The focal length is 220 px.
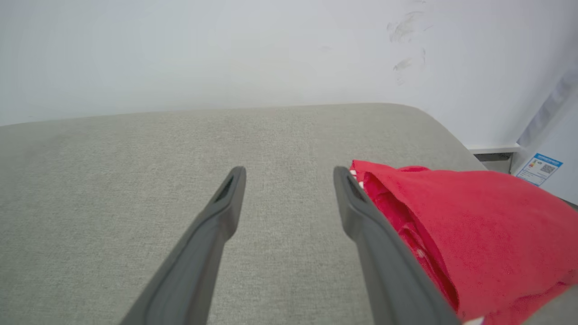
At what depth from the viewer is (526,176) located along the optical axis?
0.702 m

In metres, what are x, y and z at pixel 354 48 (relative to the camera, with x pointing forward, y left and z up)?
(0.554, -0.169, 0.281)

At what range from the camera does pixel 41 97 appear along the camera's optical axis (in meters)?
0.605

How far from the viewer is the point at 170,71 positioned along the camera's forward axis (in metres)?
0.573

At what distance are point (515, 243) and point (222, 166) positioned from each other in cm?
31.9

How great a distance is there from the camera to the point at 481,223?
0.194m

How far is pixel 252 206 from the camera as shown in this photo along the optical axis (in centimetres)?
25.1

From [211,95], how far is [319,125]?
376mm

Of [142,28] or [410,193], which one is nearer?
[410,193]

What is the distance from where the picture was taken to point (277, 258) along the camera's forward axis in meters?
0.209

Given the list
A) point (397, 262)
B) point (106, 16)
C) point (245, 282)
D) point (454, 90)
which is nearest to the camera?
point (397, 262)

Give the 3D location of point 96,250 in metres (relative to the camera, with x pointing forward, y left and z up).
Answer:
(0.215, 0.194, -0.092)

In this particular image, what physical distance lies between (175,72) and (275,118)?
1.164 ft

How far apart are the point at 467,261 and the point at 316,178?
6.49 inches

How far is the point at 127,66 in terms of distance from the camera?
562 mm

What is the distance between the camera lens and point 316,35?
0.533 meters

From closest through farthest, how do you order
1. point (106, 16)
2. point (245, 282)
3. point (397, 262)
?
point (397, 262) < point (245, 282) < point (106, 16)

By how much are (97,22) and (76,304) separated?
0.613m

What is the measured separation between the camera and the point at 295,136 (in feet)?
1.160

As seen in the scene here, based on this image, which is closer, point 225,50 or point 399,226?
point 399,226

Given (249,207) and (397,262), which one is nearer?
(397,262)

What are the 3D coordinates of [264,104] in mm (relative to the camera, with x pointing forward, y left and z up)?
(638, 67, 160)

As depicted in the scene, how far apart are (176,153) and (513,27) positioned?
2.764ft
